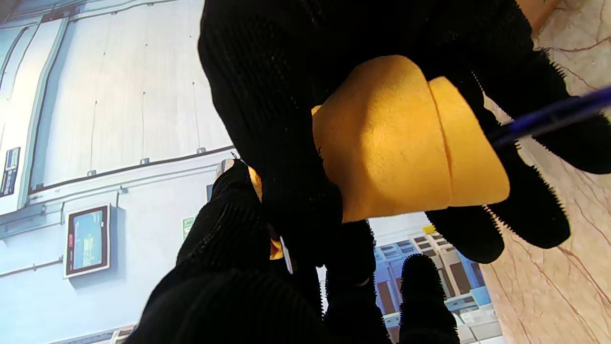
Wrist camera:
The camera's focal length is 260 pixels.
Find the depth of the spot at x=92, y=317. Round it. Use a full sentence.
In this image, the depth of the spot at x=92, y=317 is roughly 39 centimeters.
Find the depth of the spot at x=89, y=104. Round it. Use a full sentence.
In this image, the depth of the spot at x=89, y=104 is roughly 56 centimeters.
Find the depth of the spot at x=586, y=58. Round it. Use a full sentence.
In this image, the depth of the spot at x=586, y=58 is roughly 19 centimeters.
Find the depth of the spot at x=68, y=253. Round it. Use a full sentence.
In this image, the depth of the spot at x=68, y=253 is roughly 43 centimeters.
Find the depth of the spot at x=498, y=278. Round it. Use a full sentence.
In this image, the depth of the spot at x=498, y=278 is roughly 35 centimeters.
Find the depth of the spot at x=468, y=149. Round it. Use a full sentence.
In this image, the depth of the spot at x=468, y=149 is roughly 7 centimeters.
